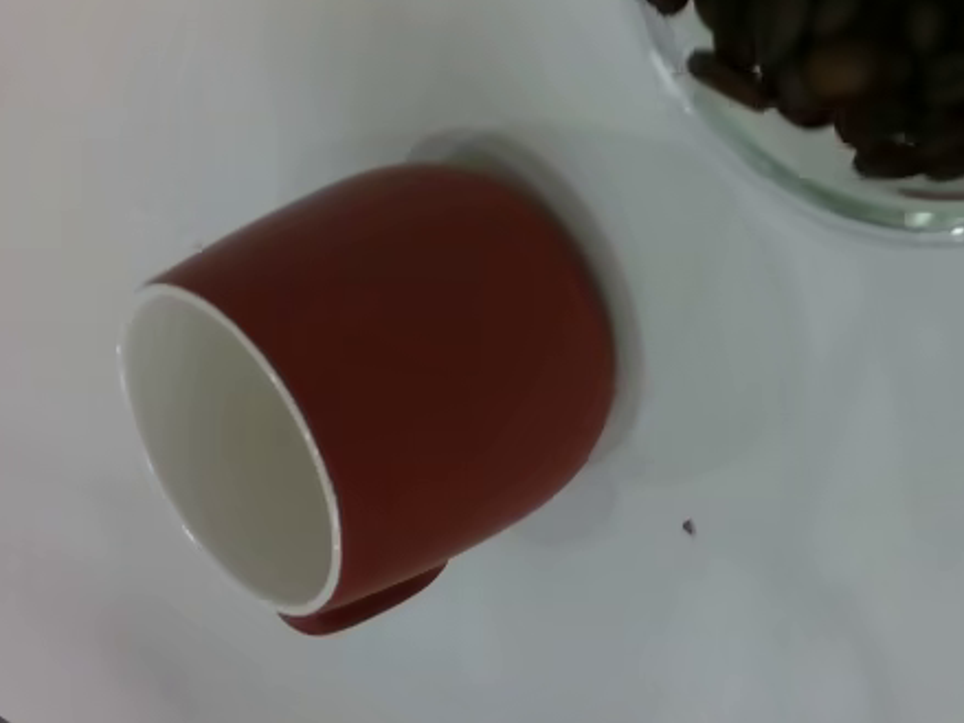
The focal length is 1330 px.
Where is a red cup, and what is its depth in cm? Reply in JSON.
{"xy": [367, 381], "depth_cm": 27.4}
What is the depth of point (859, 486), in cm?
29.6
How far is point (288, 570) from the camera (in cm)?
31.0
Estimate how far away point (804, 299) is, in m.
0.287
